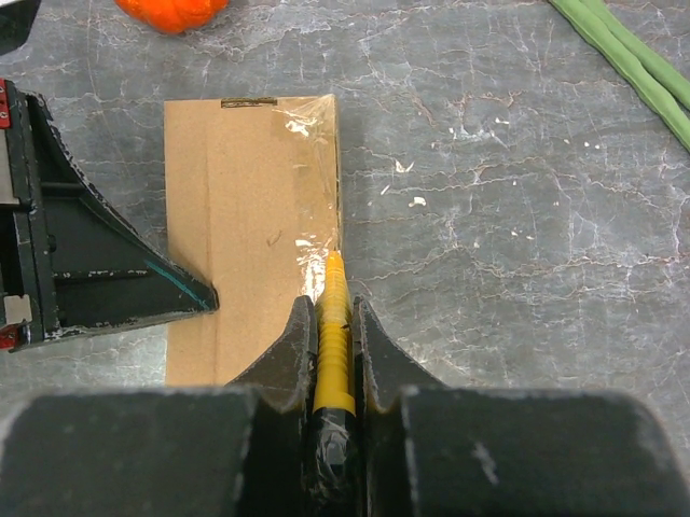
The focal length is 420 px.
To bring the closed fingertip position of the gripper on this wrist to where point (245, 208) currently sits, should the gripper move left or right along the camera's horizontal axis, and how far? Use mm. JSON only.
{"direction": "left", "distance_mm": 49}

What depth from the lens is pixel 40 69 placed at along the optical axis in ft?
0.892

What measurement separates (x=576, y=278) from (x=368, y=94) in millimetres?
179

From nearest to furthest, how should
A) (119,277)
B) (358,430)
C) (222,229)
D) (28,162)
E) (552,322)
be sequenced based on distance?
(358,430)
(28,162)
(119,277)
(222,229)
(552,322)

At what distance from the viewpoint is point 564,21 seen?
0.279m

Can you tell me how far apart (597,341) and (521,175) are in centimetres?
11.7

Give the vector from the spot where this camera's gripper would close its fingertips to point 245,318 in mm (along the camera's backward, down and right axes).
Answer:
(-66, 12, -48)

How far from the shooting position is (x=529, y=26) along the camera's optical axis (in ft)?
0.914

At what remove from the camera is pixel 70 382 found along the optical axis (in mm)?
260

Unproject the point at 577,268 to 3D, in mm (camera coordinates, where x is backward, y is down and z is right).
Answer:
(-269, 6, 150)

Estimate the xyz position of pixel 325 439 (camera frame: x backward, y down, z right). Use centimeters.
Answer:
(-8.2, 3.5, -0.4)

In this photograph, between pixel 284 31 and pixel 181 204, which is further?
pixel 284 31

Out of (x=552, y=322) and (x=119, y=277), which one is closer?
(x=119, y=277)

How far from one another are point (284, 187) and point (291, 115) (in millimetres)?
39

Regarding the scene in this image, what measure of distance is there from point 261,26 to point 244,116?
95mm

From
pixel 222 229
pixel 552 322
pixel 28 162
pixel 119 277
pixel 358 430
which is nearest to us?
pixel 358 430

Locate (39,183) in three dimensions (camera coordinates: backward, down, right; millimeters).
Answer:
(-159, -29, -116)

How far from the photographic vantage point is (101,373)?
0.854ft

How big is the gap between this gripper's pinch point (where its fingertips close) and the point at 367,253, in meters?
0.121

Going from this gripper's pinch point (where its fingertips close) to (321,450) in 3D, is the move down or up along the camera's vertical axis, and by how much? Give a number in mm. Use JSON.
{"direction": "down", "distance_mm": 19}

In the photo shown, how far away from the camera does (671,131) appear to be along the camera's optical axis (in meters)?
0.275

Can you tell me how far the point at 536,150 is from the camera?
0.273 m

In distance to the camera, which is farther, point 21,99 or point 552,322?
point 552,322

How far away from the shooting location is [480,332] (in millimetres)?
265

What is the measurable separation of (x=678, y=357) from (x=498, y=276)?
0.126 m

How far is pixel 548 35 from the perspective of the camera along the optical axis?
0.278 meters

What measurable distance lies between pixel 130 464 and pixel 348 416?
61 mm
